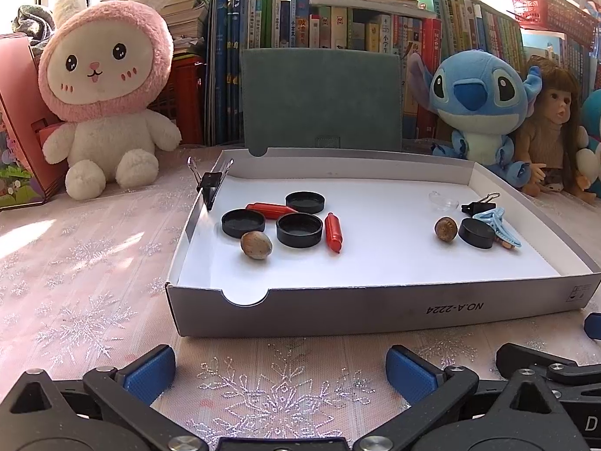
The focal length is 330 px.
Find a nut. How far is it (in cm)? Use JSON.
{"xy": [256, 245], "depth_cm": 20.9}
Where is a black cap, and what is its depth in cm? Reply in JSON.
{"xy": [239, 221], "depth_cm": 25.2}
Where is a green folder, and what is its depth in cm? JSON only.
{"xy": [305, 97], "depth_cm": 37.3}
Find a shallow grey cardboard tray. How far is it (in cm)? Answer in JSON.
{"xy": [201, 312], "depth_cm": 15.1}
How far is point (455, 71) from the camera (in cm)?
32.2
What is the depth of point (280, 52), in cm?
34.7
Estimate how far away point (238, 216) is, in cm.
25.6
